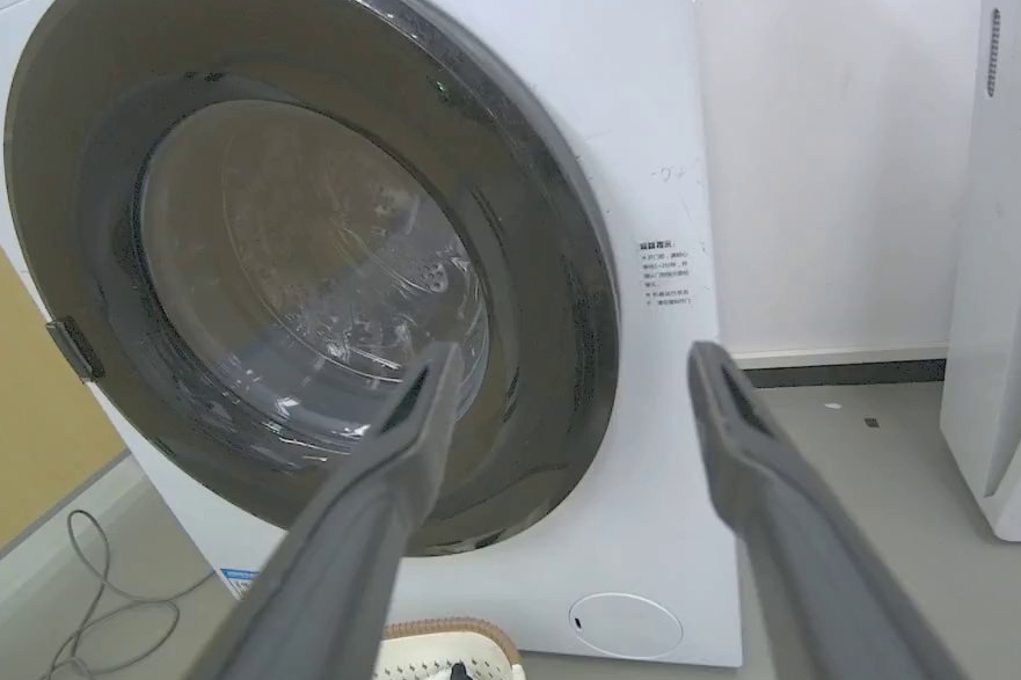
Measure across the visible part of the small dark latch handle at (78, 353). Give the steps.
Physical size: about 6.0 cm
Edges: (56, 318), (95, 379)
Size in pixels = sqrt((95 - 56)^2 + (379 - 318)^2) = 72 px
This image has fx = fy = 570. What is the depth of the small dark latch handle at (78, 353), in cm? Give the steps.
Depth = focal length * physical size / size in pixels = 570 * 6.0 / 72 = 47.5 cm
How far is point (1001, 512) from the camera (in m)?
0.63
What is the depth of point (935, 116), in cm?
75.5
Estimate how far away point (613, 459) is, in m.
0.46
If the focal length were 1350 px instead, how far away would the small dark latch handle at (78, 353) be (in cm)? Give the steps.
Depth = focal length * physical size / size in pixels = 1350 * 6.0 / 72 = 112.5 cm
